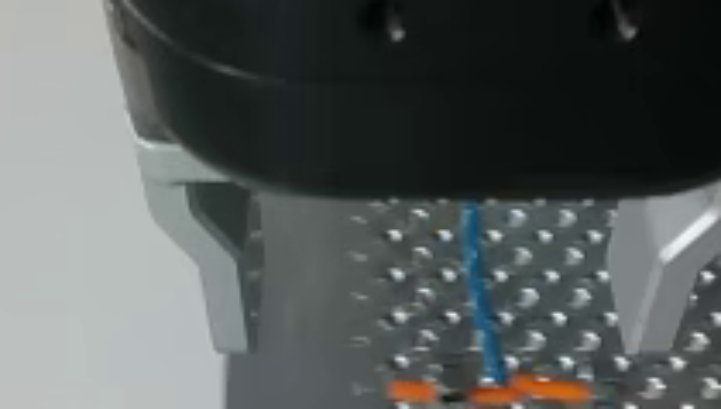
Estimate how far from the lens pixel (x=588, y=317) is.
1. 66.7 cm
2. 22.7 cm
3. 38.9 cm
3
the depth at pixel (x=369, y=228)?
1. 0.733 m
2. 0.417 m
2
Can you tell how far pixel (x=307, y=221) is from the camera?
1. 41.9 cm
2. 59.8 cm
1
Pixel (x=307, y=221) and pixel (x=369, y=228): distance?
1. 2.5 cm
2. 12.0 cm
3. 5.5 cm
1
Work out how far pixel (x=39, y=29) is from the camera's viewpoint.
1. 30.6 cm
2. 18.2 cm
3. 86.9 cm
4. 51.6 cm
4
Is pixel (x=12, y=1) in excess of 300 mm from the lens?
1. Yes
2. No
1
